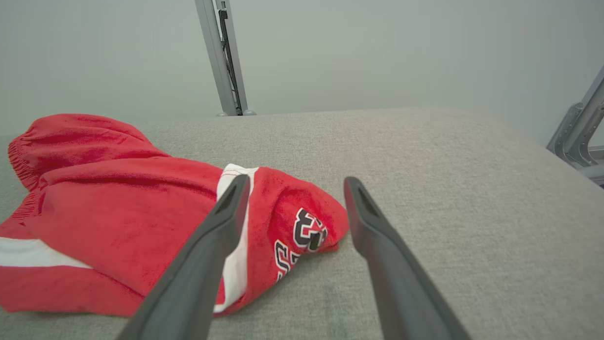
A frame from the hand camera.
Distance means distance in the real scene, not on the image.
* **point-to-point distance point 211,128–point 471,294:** 33 cm.
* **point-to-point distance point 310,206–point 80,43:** 73 cm.
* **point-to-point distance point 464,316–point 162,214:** 20 cm.
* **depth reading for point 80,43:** 54 cm.
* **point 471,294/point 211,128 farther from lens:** Point 211,128.
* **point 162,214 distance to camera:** 16 cm.
